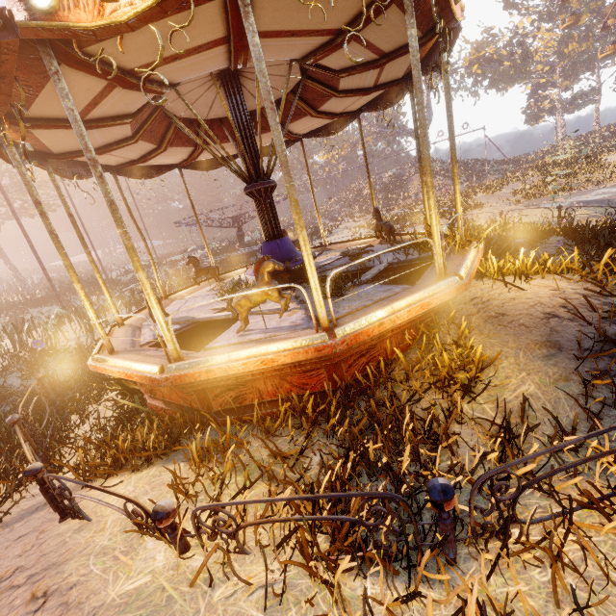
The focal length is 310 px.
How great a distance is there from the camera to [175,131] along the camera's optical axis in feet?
22.1

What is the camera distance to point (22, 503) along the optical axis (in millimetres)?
4145

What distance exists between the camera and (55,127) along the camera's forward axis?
4.39 m

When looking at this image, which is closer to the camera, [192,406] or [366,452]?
[366,452]

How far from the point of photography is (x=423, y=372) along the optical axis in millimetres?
4031

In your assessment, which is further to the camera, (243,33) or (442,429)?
(243,33)

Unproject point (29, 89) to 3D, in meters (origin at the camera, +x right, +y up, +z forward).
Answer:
(-3.20, 2.51, 3.54)

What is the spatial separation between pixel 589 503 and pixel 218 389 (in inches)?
147

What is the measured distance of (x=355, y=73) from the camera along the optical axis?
5.35 meters

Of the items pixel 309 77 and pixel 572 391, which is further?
pixel 309 77

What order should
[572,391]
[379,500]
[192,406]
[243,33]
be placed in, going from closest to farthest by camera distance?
[379,500] < [572,391] < [243,33] < [192,406]

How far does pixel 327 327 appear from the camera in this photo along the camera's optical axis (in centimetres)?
360

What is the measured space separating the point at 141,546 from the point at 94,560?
37 centimetres

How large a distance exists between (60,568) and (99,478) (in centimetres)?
208

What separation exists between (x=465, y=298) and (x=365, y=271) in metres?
2.20

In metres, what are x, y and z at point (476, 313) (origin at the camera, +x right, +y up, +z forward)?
(2.38, -0.07, 4.34)

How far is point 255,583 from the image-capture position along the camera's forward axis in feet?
6.96

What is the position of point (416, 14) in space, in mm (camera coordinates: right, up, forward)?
(1456, 3940, 4141)

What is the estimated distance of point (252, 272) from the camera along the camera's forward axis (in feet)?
21.4

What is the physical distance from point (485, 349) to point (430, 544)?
98.6 inches

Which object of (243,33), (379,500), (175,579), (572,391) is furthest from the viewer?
(243,33)

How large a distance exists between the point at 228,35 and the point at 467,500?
5.17 meters

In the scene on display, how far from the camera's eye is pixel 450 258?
5.27 metres
